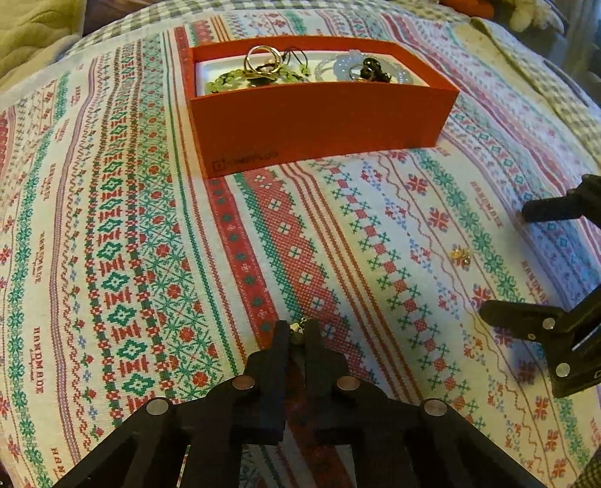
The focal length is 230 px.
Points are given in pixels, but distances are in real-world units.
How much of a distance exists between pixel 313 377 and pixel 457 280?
0.106 meters

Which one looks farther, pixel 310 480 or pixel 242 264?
pixel 242 264

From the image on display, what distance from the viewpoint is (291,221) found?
145 mm

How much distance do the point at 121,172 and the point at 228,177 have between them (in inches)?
3.25

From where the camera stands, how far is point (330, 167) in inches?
6.58

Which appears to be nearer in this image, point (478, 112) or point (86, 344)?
point (86, 344)

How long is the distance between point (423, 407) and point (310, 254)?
91 mm

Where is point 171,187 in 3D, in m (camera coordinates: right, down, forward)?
(-0.080, -0.039, 0.151)

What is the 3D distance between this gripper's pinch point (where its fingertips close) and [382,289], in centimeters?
4.4

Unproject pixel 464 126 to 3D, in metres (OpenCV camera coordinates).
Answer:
(0.163, -0.124, 0.211)

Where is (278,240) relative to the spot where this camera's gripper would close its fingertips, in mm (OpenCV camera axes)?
(-12, -40, 9)

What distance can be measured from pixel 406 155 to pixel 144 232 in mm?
186

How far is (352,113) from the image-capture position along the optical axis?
148 millimetres

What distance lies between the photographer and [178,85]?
20.7 cm

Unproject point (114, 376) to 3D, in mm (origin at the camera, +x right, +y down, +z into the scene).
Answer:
(-90, 61, 96)

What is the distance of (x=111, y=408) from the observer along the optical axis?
8.8 centimetres

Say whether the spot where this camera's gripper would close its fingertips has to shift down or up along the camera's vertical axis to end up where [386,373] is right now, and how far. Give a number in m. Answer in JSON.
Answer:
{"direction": "down", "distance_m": 0.022}

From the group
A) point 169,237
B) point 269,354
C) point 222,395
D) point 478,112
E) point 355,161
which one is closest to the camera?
point 222,395

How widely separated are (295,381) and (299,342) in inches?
0.71

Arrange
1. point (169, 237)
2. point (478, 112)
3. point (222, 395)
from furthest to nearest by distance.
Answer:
point (478, 112), point (169, 237), point (222, 395)

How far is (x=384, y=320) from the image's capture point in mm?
123

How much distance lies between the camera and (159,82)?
215mm

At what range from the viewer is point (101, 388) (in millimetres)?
92

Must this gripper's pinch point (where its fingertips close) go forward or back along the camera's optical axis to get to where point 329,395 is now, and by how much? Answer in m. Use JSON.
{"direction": "back", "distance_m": 0.058}

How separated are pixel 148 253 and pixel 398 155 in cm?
17.8

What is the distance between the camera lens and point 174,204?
0.474ft
